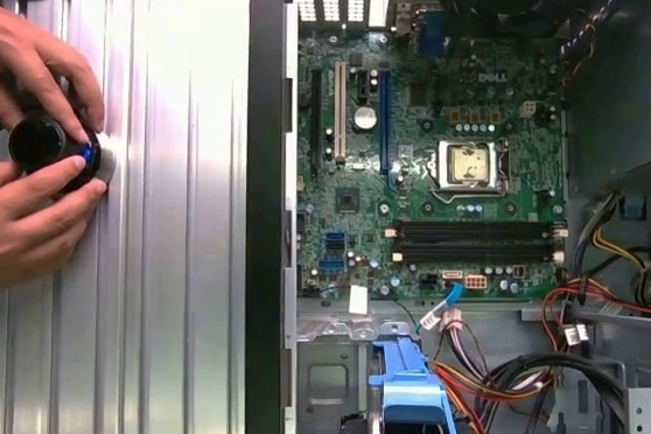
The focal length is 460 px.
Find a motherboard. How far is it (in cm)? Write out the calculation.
Position in the image: (431, 180)
Opposite edges: (430, 297), (433, 43)
Size in the image = sqrt((433 - 430)^2 + (297 - 43)^2) = 254 px
True size: about 23.1 cm
Distance from the camera = focal length * true size / size in the image = 460 * 23.1 / 254 = 41.8 cm
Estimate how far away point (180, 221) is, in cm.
42.4
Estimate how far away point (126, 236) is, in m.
0.421
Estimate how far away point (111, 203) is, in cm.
42.2
